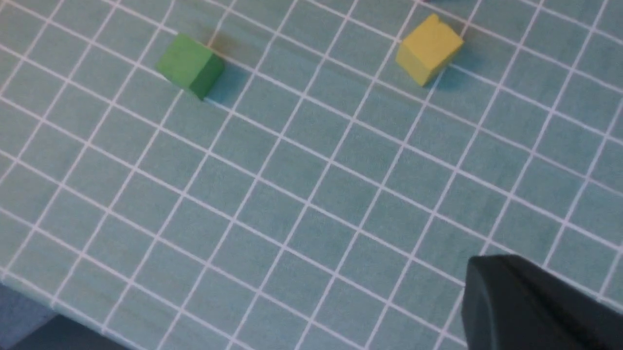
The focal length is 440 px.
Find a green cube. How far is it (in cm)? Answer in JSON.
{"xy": [189, 64], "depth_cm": 36.1}
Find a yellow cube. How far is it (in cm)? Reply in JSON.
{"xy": [431, 45], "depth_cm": 35.2}
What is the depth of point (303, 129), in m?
0.385
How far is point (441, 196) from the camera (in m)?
0.369
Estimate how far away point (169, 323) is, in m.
0.363
